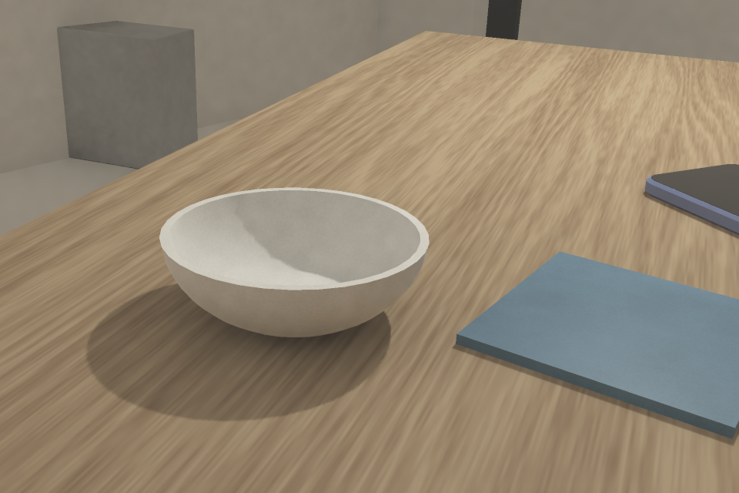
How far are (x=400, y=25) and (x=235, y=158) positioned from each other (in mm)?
3573

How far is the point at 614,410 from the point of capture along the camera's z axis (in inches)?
10.23

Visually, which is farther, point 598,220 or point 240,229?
point 598,220

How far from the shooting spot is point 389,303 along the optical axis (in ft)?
0.92

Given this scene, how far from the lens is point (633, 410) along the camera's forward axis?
0.854 feet

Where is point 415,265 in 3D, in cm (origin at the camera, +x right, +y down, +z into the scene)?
(1.5, 0.6, 28.1)

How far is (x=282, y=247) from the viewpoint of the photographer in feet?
1.10

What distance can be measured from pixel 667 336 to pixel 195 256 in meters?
0.17

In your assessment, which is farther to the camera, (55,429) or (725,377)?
(725,377)

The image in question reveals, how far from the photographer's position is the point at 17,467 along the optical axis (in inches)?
8.81

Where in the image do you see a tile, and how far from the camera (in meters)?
[621, 338], 0.293 meters

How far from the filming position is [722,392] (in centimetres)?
26.4

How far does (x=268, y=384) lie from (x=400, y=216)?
0.286 ft

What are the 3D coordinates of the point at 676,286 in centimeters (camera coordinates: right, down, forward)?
(11.7, 1.5, 33.4)

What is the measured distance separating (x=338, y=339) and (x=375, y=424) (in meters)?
0.05

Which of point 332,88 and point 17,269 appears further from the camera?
point 332,88

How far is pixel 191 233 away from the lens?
315mm

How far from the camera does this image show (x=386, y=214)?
32.7 centimetres
